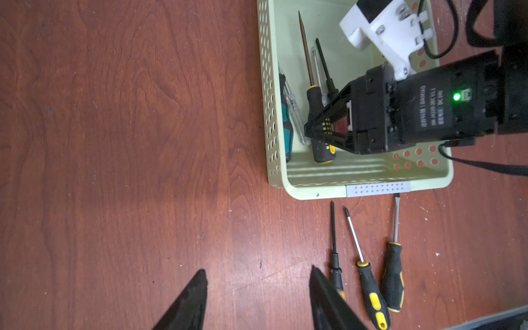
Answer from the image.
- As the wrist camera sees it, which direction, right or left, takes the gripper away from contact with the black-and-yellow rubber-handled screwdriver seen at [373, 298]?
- left
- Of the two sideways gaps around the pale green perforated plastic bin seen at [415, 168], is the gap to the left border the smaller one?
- no
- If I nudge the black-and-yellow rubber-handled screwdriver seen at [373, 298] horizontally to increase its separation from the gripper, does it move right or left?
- right
